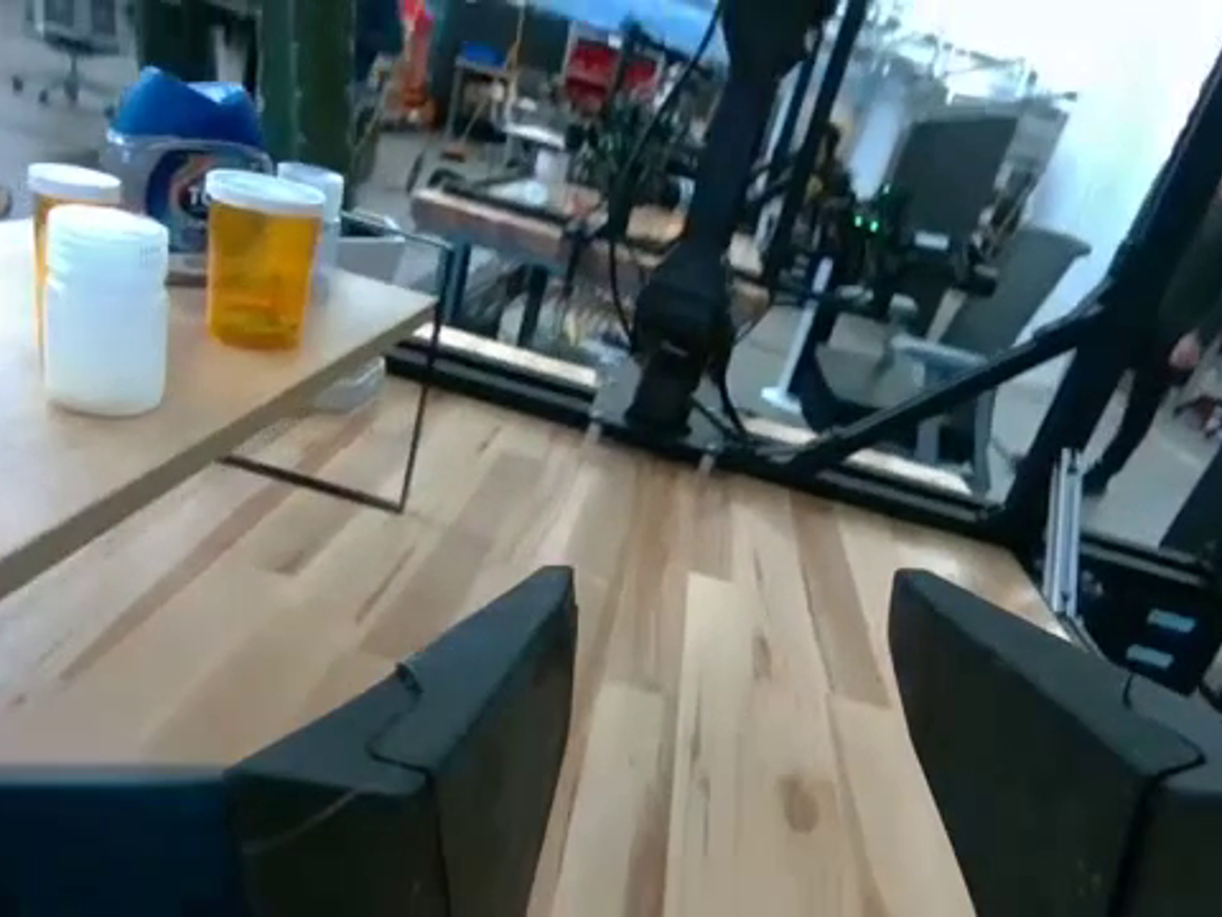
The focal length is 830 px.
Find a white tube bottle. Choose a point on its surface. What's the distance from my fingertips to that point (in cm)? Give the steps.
Where the fingertips would meet: at (751, 610), depth ≈ 11.0 cm
White tube bottle: at (105, 317), depth ≈ 25.1 cm
Ahead = object depth − fingertip depth = 25.1 − 11.0 = 14.1 cm
Right of the fingertips ≈ -18.5 cm
Down from the fingertips ≈ -6.5 cm
Distance = √(ahead² + right² + down²) = √(14.1² + (-18.5)² + (-6.5)²) = 24.2 cm
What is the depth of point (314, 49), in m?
0.59
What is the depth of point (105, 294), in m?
0.25
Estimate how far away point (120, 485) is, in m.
0.23
